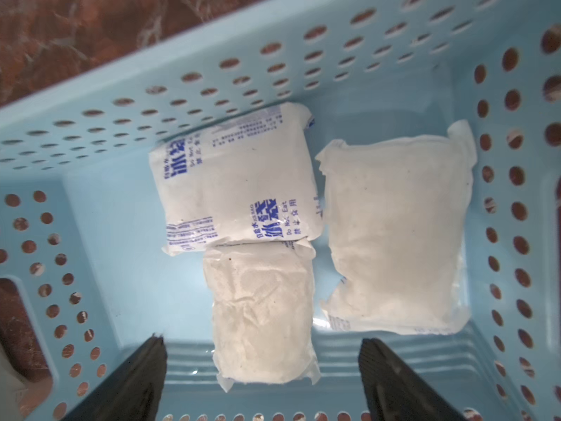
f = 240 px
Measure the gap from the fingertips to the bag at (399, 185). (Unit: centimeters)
The bag at (399, 185) is 9.3 cm away.
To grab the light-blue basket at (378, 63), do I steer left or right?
For the light-blue basket at (378, 63), it's right.
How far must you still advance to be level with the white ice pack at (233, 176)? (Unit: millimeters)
The white ice pack at (233, 176) is 59 mm ahead.
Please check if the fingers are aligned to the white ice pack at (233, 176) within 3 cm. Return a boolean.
False
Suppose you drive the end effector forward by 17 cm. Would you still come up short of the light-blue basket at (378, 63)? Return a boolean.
False
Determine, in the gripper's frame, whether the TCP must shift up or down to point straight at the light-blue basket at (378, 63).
In the tool frame, the vertical direction toward the light-blue basket at (378, 63) is up.
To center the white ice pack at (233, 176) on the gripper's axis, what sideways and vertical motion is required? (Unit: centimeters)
In the gripper frame, pointing the fingers straight at the white ice pack at (233, 176) calls for a shift of 1.7 cm to the left and 4.7 cm up.
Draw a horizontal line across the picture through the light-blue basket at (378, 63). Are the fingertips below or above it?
In the picture, the fingertips are below the light-blue basket at (378, 63).
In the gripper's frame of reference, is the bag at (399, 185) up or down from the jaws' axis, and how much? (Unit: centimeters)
In the gripper's own frame, the vertical correction needed to align with the bag at (399, 185) is 4.7 cm up.
